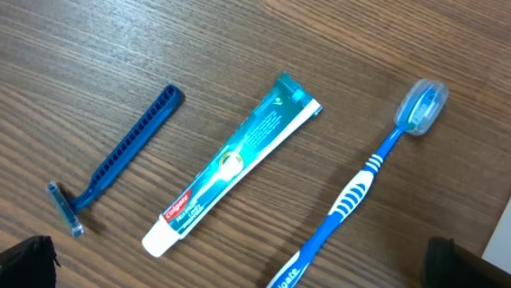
> Direction check: does moving the toothbrush at (424,100) to the blue razor at (167,100) mean going left or right in the image?
left
> right or left: where does the toothpaste at (289,105) have to go to get to the blue razor at (167,100)?
left
